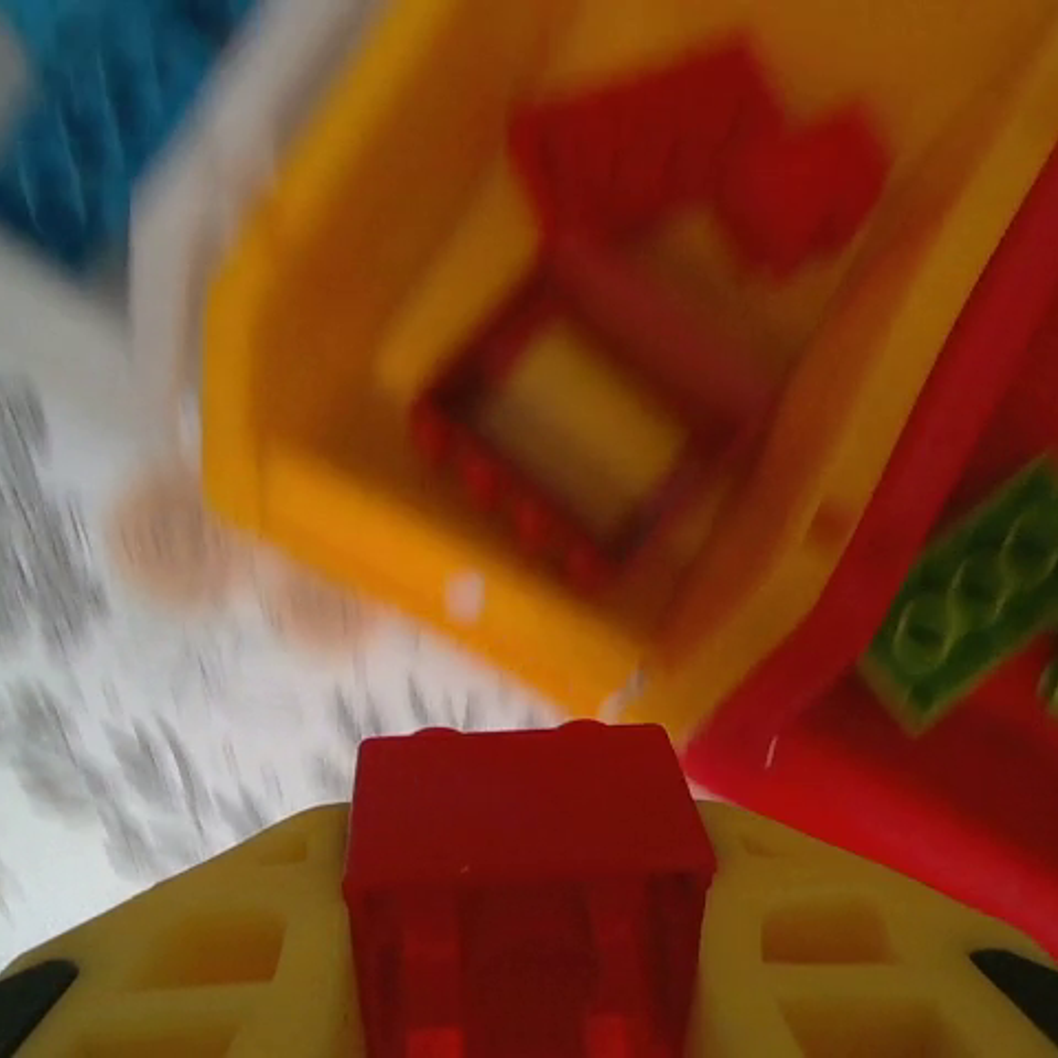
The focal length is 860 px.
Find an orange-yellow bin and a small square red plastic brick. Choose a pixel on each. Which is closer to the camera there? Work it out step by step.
Orange-yellow bin: pixel (393, 232), depth: about 19.0 cm
Small square red plastic brick: pixel (530, 869), depth: about 6.9 cm
Comparison: 6.9 < 19.0
Closer: small square red plastic brick
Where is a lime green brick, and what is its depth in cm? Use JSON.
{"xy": [1015, 567], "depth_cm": 20.0}
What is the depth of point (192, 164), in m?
0.155
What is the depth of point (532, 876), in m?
0.069
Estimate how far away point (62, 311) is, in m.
0.186
